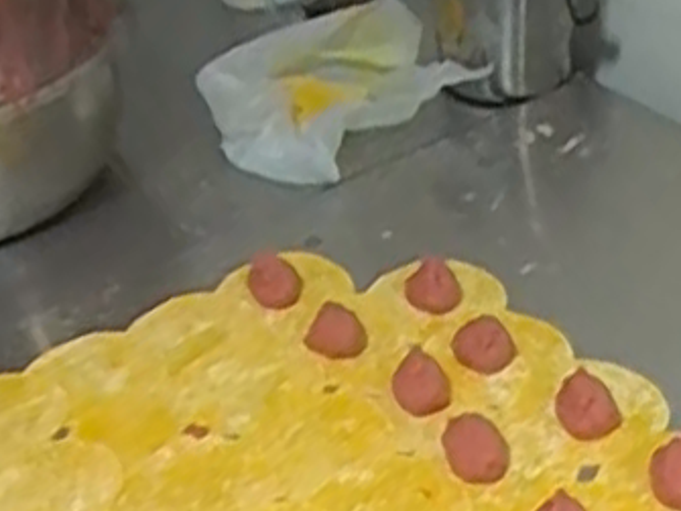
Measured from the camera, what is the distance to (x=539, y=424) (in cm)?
65.8

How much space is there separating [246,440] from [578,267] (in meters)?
0.26

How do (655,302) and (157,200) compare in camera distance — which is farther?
(157,200)

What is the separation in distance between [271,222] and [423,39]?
0.652ft

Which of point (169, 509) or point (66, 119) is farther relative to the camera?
point (66, 119)

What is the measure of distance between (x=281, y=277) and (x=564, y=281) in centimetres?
18.3

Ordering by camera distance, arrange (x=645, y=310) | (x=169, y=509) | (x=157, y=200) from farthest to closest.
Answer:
(x=157, y=200) → (x=645, y=310) → (x=169, y=509)

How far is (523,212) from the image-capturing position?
851mm

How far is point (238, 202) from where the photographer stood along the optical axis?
0.85 meters

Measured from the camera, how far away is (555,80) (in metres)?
0.93

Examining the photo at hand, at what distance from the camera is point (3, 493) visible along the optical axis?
0.67 metres

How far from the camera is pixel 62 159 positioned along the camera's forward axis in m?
0.86

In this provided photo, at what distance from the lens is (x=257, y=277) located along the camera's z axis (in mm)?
770

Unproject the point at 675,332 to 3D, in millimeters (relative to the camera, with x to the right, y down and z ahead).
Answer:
(199, 46, 716)

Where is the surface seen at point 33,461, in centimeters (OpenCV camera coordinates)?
(-17.1, 11.4, 68.4)

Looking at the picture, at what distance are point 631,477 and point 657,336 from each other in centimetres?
12.0

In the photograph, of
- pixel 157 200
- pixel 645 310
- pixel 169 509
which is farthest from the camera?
pixel 157 200

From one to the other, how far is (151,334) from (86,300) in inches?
2.32

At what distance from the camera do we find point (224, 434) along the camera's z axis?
0.68 meters

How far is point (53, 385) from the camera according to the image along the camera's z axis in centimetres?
73.0

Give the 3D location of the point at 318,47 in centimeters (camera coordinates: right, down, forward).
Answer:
(-1.6, -15.3, 90.3)

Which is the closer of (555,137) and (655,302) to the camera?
(655,302)

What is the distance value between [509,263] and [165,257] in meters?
0.23
